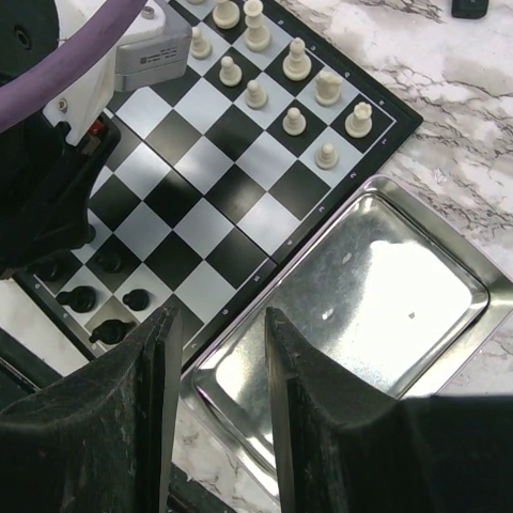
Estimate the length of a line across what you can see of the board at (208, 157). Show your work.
True span ~ 27.9 cm
Edge pixels: (58, 324), (318, 36)
Apparent span = sqrt((318 - 58)**2 + (324 - 36)**2) = 388 px
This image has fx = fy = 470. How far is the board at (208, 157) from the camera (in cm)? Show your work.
Distance = focal length * true span / apparent span = 470 * 27.9 / 388 = 33.8 cm
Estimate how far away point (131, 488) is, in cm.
8.3
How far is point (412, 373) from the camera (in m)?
0.310
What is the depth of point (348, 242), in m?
0.324
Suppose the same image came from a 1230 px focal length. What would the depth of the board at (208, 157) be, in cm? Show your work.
Distance = focal length * true span / apparent span = 1230 * 27.9 / 388 = 88.4 cm
